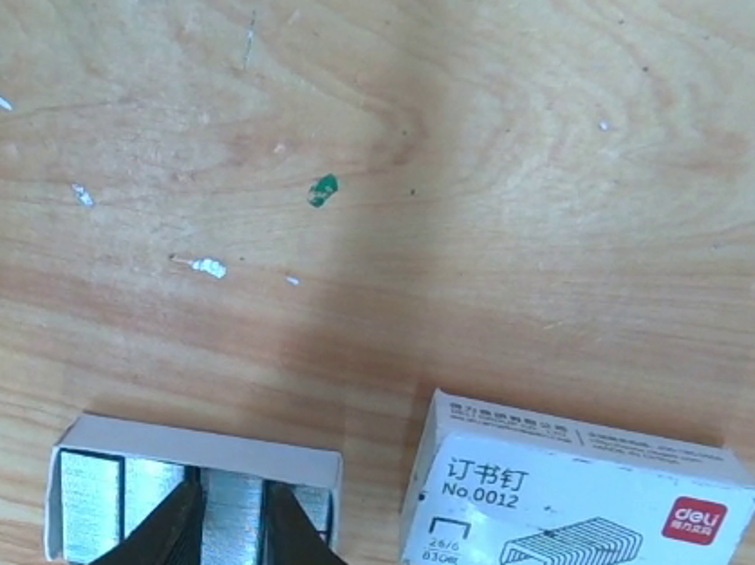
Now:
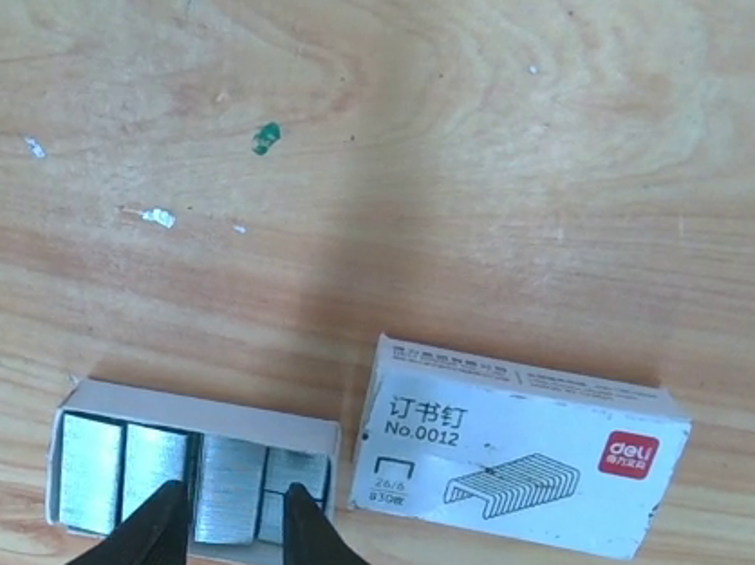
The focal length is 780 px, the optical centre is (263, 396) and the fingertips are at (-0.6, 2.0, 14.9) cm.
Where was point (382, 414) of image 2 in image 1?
[439, 475]
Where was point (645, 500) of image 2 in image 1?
out of view
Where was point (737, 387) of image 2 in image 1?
out of view
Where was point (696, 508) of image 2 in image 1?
out of view
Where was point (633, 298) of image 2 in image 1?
[699, 357]
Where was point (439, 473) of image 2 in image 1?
[496, 535]
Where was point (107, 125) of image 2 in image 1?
[158, 174]
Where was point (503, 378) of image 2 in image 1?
[564, 438]
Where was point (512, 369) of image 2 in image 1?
[571, 428]
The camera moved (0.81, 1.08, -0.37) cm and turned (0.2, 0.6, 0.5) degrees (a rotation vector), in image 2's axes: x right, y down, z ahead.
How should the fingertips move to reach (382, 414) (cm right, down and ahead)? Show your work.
In image 1: (439, 475)
Lens distortion: small
With the camera's turn undone = (439, 475) rotated by (-0.2, -0.6, -0.5) degrees = (431, 476)
Shift in y = 476 − 414 = 62 px
Pixels from centre = 476 − 396 = 80 px
Depth = (focal length × move down − pixels from centre × move ahead) ÷ shift = (780 × 1.08 − 80 × (-0.37)) ÷ 62 = (842.4 − (-29.6)) ÷ 62 = 872 ÷ 62 = 14.1 cm
Right of the camera = (x − centre x) × depth ÷ focal length = (382 − 263) × 14.1 ÷ 780 = 2.2 cm
Down from the camera = (y − centre y) × depth ÷ focal length = (414 − 396) × 14.1 ÷ 780 = 0.3 cm
From the fingertips = (right, down, depth) − fingertips = (2.2, 0.3, 14.1) − (-0.6, 2.0, 14.9) = (2.8, -1.7, -0.8) cm
Would closing now pinch that exact spot? maybe
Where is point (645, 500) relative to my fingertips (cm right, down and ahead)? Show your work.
In image 1: out of view, so can't triangulate
Depth ≈ 13.8 cm
Right of the camera = (x − centre x) × depth ÷ focal length = (645 − 263) × 13.8 ÷ 780 = 6.8 cm
Down from the camera = (y − centre y) × depth ÷ focal length = (500 − 396) × 13.8 ÷ 780 = 1.8 cm
From the fingertips = (right, down, depth) − fingertips = (6.8, 1.8, 13.8) − (-0.6, 2.0, 14.9) = (7.4, -0.2, -1.1) cm
Would closing now pinch that exact spot? no
